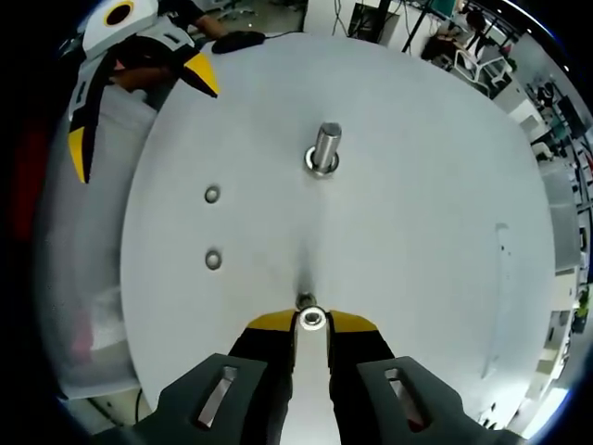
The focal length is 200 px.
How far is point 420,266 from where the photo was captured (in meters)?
0.191

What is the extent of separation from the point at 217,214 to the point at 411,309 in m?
0.233

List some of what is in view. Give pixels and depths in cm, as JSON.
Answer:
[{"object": "small washer", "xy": [312, 318], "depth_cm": 11.5}]

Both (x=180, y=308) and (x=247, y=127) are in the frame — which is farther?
(x=247, y=127)

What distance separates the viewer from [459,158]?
23.1cm

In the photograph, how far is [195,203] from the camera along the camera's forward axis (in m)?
0.190

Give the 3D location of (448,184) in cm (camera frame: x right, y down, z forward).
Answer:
(20.5, -5.9, 21.8)

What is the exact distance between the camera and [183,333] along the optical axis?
0.161 metres

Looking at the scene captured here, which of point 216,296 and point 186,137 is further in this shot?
point 186,137

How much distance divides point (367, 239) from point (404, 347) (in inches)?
5.32

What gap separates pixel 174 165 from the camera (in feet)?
0.653

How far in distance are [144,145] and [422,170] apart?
0.400m

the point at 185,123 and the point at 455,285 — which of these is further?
the point at 185,123

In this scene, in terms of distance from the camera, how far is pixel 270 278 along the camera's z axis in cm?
18.0

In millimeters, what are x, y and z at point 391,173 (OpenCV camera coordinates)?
(104, -62, 211)

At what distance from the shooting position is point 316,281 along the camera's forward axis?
0.182m

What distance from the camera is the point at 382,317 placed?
178 mm

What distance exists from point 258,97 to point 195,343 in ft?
1.029
